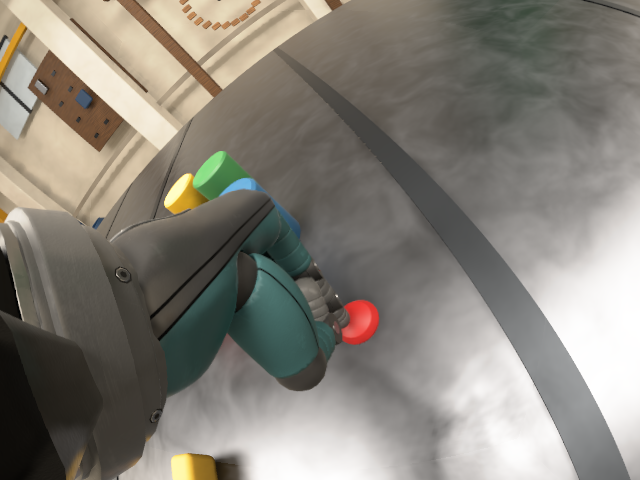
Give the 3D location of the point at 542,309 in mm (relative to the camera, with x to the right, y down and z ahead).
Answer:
(123, 38, 126)

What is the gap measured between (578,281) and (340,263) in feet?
0.560

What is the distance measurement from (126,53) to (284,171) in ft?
12.496

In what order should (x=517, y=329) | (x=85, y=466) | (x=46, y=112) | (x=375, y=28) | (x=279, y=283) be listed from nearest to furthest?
(x=85, y=466) → (x=279, y=283) → (x=517, y=329) → (x=375, y=28) → (x=46, y=112)

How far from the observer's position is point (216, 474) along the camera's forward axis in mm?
166

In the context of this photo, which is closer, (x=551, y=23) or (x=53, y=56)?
(x=551, y=23)

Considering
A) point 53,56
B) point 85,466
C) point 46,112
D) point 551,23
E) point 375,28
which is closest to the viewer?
point 85,466

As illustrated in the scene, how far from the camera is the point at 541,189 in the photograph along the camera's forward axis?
16.0cm

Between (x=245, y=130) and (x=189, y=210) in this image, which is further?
(x=245, y=130)

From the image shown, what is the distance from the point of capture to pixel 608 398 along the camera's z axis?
0.257 ft

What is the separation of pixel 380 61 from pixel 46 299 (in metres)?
0.496

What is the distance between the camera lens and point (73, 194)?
3422 millimetres

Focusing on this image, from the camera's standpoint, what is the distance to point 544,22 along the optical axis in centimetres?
24.1

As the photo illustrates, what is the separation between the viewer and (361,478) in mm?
129

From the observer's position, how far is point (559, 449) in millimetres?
82

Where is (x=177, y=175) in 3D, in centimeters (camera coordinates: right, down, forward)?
(-37.5, -17.0, 69.6)

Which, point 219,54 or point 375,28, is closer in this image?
point 375,28

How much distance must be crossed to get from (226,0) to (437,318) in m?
3.788

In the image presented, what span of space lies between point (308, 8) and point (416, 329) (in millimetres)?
3454

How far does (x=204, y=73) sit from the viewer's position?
2.566 metres

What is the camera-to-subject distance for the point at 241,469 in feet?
0.553

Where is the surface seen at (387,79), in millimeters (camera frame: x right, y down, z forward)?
(93, -222, 356)

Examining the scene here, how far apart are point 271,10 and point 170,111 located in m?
1.783
